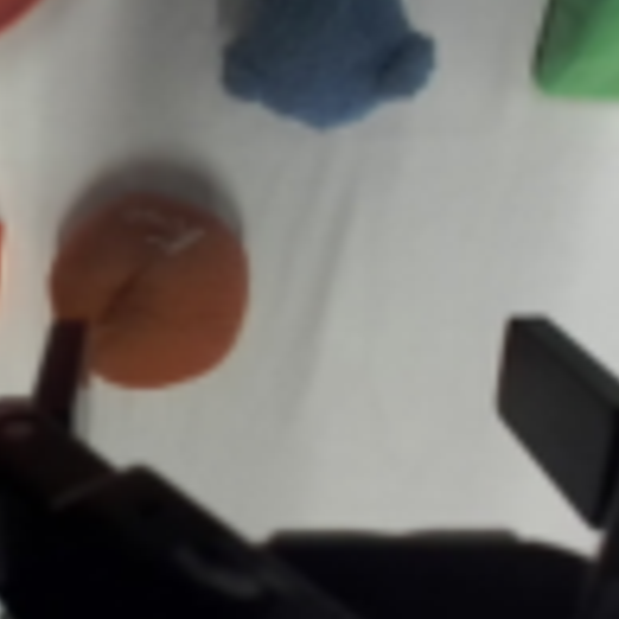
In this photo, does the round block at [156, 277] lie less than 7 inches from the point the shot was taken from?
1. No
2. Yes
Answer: 1
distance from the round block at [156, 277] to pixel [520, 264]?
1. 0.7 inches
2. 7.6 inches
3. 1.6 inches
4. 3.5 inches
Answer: 2
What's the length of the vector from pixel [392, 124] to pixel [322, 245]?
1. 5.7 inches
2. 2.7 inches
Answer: 2
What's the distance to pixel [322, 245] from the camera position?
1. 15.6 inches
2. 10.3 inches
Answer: 1
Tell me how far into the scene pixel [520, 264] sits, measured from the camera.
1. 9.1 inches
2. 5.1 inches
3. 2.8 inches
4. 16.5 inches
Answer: 4
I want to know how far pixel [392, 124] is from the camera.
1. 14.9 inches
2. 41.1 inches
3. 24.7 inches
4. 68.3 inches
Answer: 1
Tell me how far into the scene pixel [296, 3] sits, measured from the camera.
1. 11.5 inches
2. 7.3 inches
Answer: 1
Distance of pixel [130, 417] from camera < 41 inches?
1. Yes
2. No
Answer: 1
